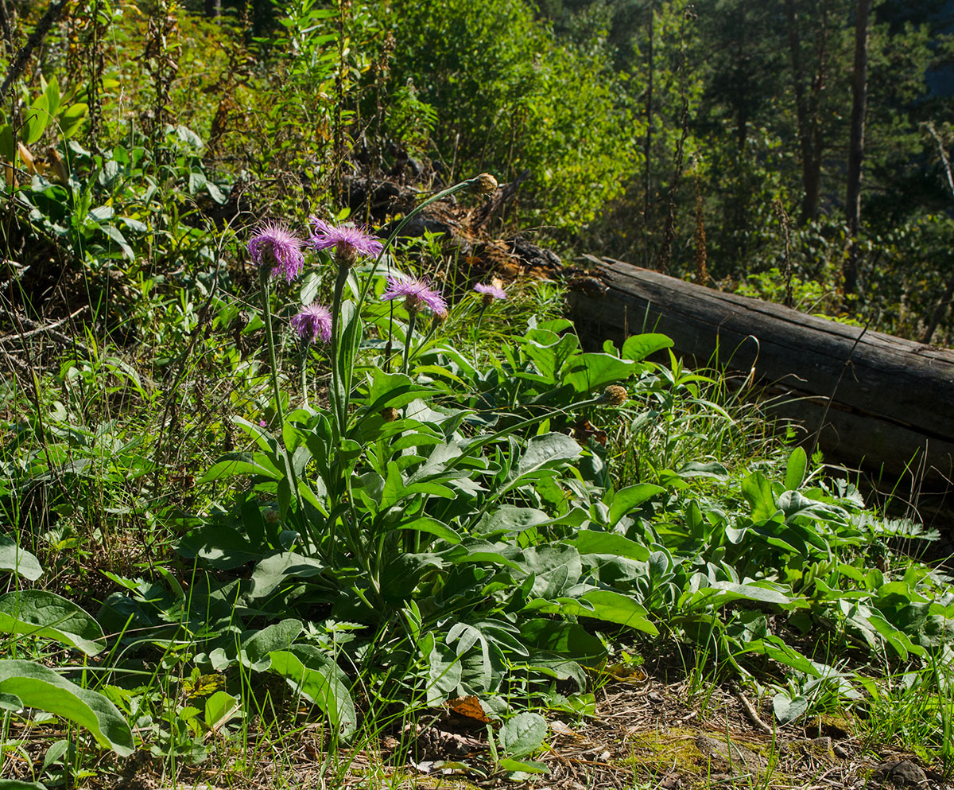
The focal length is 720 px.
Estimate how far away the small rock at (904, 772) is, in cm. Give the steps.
Opposite edges: (873, 774), (926, 776)
True span ≈ 11.5 cm
Span in the image = √((926 − 873)² + (776 − 774)²) = 53 px
Distance from the camera = focal length × true span / span in the image = 720 × 11.5 / 53 = 156.2 cm
